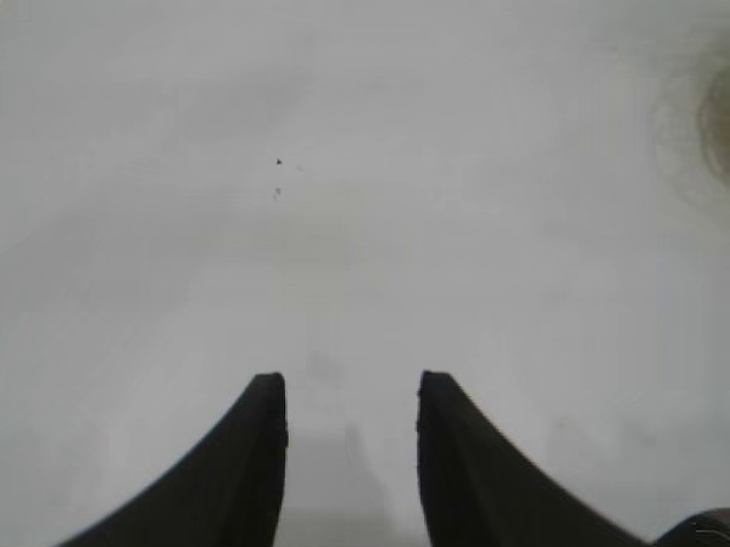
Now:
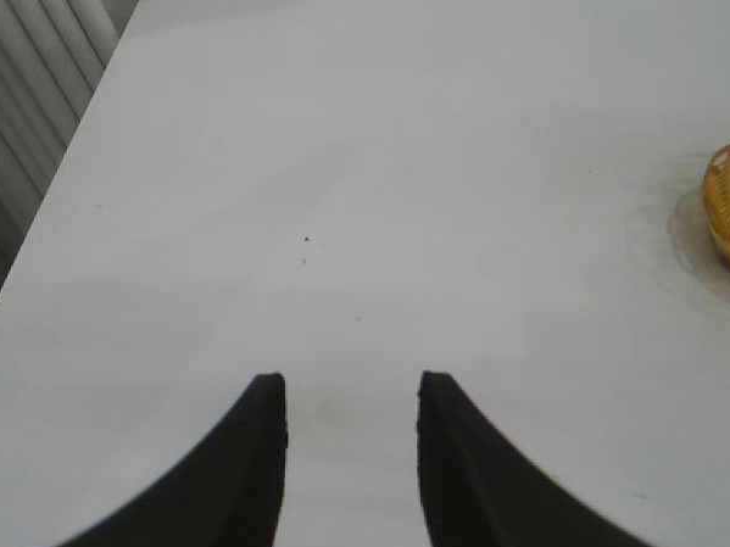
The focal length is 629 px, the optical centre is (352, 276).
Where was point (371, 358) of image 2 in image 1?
[336, 262]
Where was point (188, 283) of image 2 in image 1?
[123, 190]
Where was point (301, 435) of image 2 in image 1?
[269, 353]
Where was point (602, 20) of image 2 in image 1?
out of view
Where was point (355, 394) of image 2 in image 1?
[322, 303]
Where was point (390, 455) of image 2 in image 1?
[364, 366]
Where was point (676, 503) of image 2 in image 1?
[659, 390]
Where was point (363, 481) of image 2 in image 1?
[338, 396]
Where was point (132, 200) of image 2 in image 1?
[41, 91]
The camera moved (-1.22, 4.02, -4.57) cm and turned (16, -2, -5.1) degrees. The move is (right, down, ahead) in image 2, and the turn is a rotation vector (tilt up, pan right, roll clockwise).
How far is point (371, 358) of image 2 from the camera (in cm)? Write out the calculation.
Same point in image 1: (336, 262)
Lens distortion: small
Without the rotation = (336, 262) rotated by (-16, 2, 5.1) degrees = (351, 441)
Shift in y = 441 - 358 = 83 px
Pixels from centre = 441 - 276 = 165 px
Depth = (focal length * move down - pixels from centre * move ahead) / shift = (629 * 4.02 - 165 * (-4.57)) / 83 = (2528.58 - (-754.05)) / 83 = 3282.63 / 83 = 39.5 cm
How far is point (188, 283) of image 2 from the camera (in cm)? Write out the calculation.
Same point in image 1: (123, 190)
Lens distortion: small
Without the rotation = (123, 190) rotated by (-16, 2, 5.1) degrees = (149, 348)
Shift in y = 348 - 283 = 65 px
Pixels from centre = 348 - 276 = 72 px
Depth = (focal length * move down - pixels from centre * move ahead) / shift = (629 * 4.02 - 72 * (-4.57)) / 65 = (2528.58 - (-329.04)) / 65 = 2857.62 / 65 = 44.0 cm
